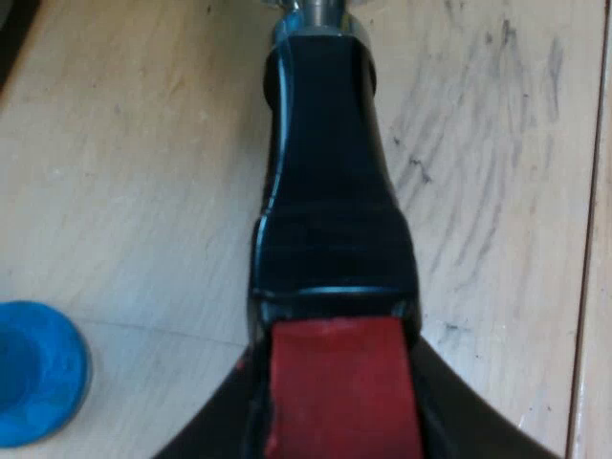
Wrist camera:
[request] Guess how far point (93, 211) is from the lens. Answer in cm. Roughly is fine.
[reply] Approx. 23 cm.
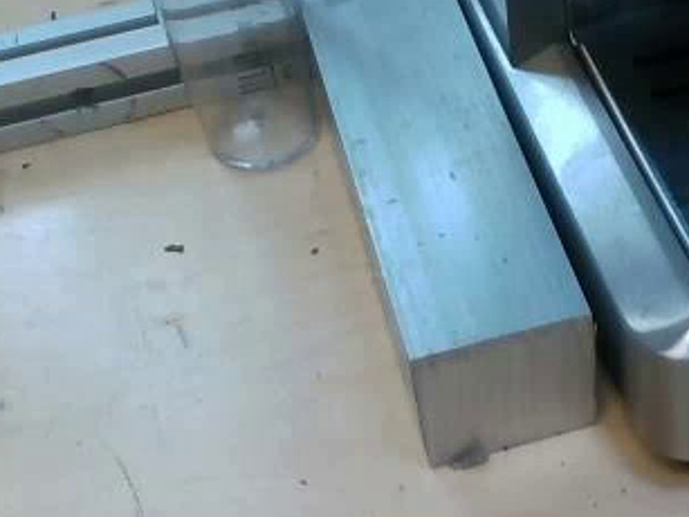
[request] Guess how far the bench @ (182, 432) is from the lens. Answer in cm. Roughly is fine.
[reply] Approx. 42 cm.
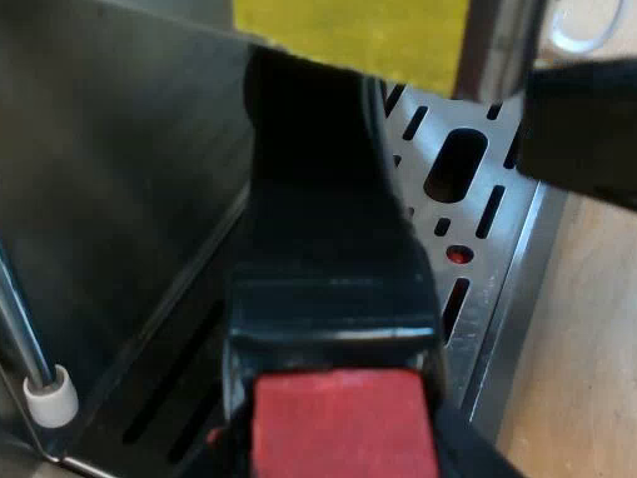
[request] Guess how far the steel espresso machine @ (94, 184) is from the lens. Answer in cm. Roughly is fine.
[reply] Approx. 21 cm.
